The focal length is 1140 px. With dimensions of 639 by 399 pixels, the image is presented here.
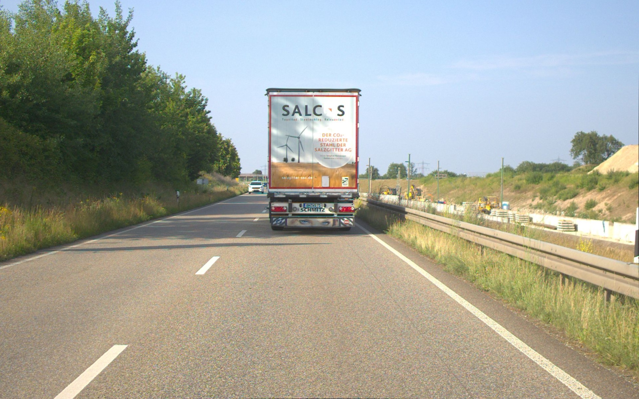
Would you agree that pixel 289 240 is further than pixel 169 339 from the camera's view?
Yes

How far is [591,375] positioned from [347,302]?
571 cm

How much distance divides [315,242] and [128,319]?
49.7ft

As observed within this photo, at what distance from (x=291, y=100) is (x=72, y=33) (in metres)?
25.5

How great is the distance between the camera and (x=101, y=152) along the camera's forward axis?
50340 mm

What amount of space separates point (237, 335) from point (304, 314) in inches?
67.8

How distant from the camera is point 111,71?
54.4 meters

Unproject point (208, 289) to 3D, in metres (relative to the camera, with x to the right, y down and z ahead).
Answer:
(-1.51, 1.30, 15.89)

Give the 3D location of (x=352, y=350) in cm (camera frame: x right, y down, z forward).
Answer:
(32, 139, 1032)

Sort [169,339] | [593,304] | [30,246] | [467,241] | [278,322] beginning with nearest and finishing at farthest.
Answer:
[169,339], [593,304], [278,322], [467,241], [30,246]

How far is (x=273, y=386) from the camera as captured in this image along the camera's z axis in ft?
27.8

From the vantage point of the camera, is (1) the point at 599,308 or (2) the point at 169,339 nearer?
(2) the point at 169,339

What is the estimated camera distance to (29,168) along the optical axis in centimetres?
4350

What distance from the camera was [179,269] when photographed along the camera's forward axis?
19.3 meters

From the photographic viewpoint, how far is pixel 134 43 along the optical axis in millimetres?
57567

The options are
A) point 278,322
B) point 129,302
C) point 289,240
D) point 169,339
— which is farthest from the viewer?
point 289,240

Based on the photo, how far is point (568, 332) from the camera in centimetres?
1145

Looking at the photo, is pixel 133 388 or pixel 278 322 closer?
pixel 133 388

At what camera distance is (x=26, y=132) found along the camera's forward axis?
150ft

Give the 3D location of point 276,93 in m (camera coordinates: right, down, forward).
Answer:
(-1.08, -2.71, 30.46)

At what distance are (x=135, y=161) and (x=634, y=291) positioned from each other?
54.3 metres

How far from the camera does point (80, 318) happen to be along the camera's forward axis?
12.6 meters

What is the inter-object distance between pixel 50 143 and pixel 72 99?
482 centimetres
